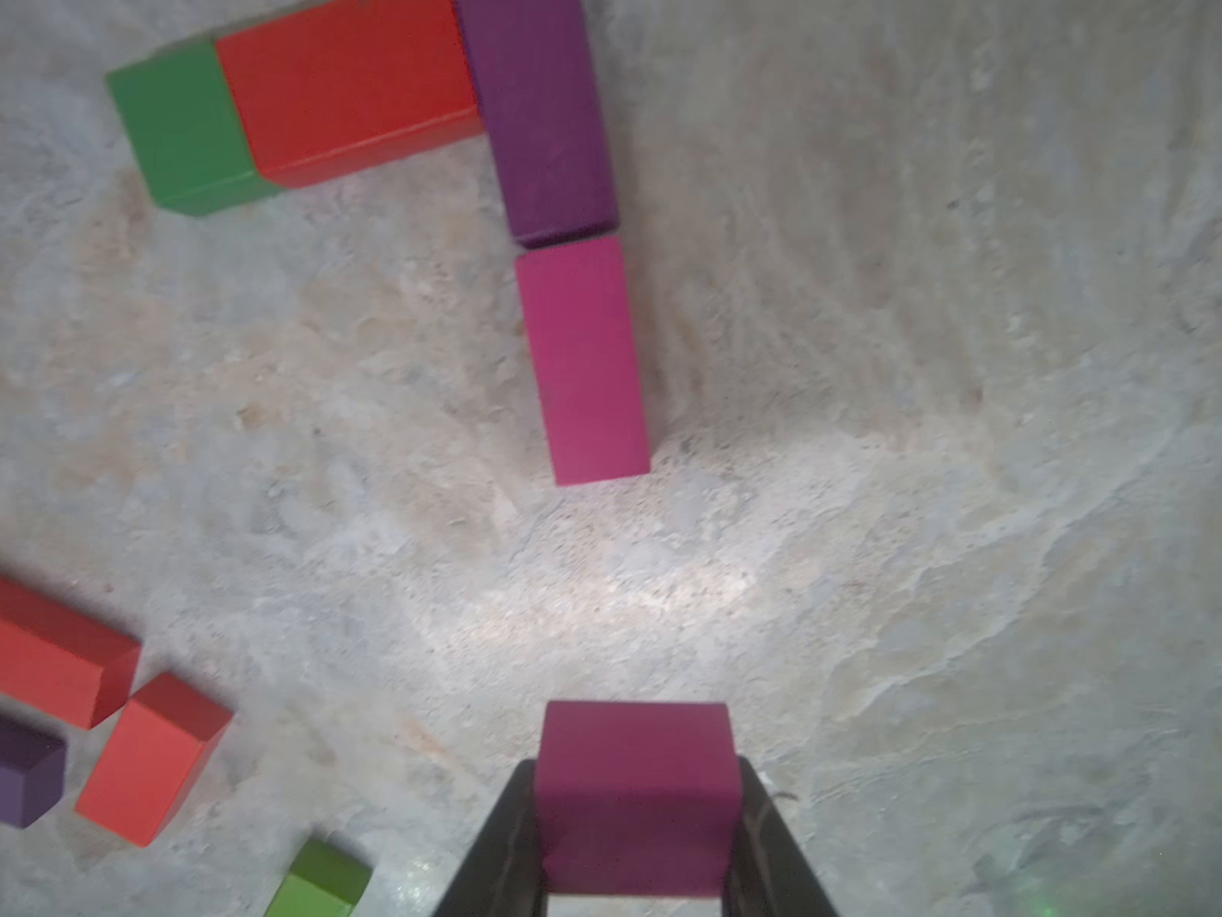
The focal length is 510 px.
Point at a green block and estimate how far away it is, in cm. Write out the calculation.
Location: (179, 127)
Edges: (135, 158), (237, 114)
Span in pixels = √((237 − 135)² + (158 − 114)²) = 111 px
Actual span ≈ 3.0 cm
Distance from the camera = focal length × actual span / span in pixels = 510 × 3.0 / 111 = 13.8 cm
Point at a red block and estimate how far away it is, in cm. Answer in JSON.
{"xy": [351, 85], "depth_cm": 12.9}
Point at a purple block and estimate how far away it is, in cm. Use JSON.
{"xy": [546, 120], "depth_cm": 12.8}
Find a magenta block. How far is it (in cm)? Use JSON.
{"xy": [588, 357], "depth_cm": 14.3}
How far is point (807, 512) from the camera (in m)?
0.167
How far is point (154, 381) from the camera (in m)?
0.168
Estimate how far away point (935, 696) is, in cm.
18.1
